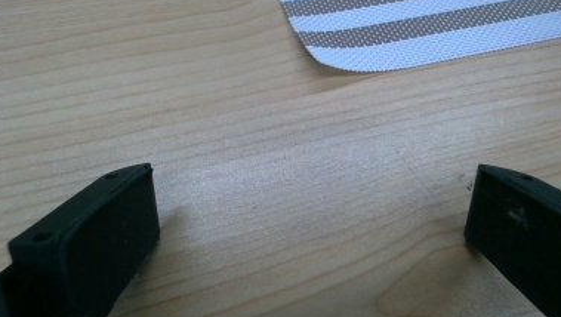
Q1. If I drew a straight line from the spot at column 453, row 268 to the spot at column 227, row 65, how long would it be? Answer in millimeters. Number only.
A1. 105

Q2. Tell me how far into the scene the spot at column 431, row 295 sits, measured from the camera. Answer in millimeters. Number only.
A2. 91

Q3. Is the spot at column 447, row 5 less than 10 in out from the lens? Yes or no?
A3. Yes

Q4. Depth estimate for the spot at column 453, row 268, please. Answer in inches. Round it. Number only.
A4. 4

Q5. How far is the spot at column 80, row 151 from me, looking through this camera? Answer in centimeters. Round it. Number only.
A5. 11

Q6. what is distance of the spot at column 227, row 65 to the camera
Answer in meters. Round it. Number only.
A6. 0.13

